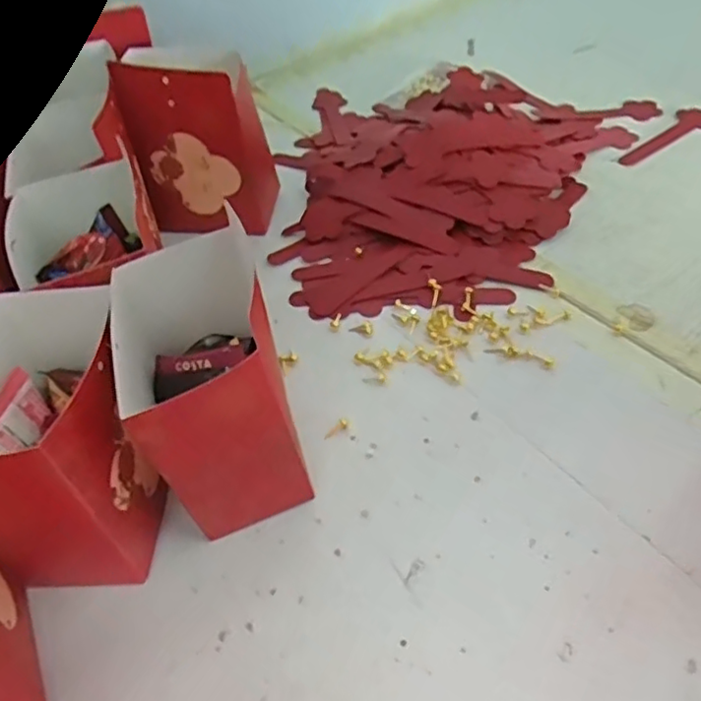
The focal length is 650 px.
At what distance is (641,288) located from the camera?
470 millimetres

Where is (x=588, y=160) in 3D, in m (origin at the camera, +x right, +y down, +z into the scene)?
(0.212, -0.169, 0.577)

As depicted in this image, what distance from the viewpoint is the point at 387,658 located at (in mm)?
321

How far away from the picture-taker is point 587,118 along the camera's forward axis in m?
0.621

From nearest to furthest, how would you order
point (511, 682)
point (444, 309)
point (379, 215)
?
point (511, 682) → point (444, 309) → point (379, 215)

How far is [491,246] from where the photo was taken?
508mm

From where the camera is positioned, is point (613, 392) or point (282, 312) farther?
point (282, 312)

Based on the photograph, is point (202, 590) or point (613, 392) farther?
point (613, 392)

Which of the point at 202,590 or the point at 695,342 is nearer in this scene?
the point at 202,590

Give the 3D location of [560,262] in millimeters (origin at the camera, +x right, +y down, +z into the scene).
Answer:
(160, -67, 491)

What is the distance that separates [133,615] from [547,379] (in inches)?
11.32

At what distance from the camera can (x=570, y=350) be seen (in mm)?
438

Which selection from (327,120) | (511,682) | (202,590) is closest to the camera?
(511,682)

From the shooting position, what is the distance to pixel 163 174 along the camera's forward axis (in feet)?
1.698

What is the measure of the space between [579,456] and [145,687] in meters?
0.269

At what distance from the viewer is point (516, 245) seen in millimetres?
507

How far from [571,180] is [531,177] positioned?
0.141 feet

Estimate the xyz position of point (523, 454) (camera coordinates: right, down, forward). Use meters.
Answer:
(0.105, 0.063, 0.392)

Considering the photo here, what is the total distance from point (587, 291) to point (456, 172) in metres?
0.149

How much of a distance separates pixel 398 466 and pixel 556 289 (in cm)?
18.7

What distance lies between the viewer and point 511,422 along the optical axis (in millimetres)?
408

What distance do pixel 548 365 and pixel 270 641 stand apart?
0.245m

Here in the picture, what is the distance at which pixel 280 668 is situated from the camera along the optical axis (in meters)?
0.322
